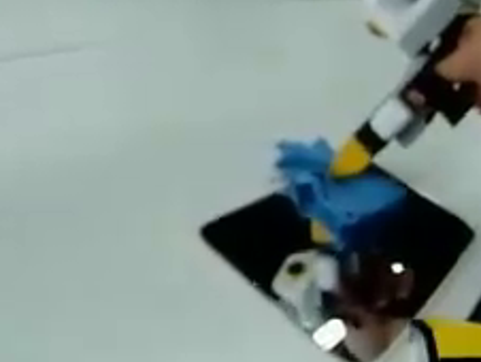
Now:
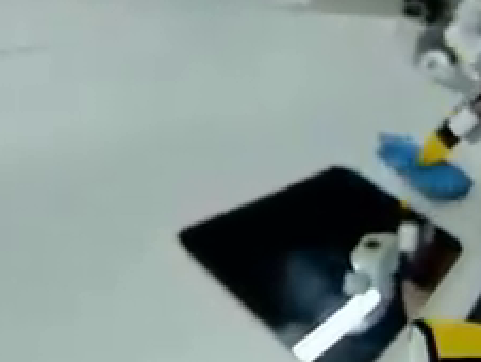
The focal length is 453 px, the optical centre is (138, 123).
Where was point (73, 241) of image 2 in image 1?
[95, 240]
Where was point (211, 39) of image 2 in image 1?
[222, 31]
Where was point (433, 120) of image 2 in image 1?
hidden
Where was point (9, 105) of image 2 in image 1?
[26, 108]
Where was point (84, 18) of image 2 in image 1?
[94, 16]
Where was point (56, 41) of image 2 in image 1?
[68, 41]
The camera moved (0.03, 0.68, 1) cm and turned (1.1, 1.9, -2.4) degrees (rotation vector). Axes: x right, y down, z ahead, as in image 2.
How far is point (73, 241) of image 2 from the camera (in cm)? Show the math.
Match in image 1: (95, 240)
Lens distortion: small
With the camera's turn undone = (95, 240) rotated by (-1.1, -1.9, 2.4) degrees = (74, 248)
Parallax in y = 248 - 241 = 7 px, too small to triangulate
Estimated depth: about 29.6 cm
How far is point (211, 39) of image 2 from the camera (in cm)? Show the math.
Match in image 1: (222, 31)
Lens distortion: small
With the camera's turn undone = (222, 31) rotated by (-1.1, -1.9, 2.4) degrees = (210, 44)
Parallax in y = 44 - 39 = 5 px, too small to triangulate
Estimated depth: about 80.4 cm
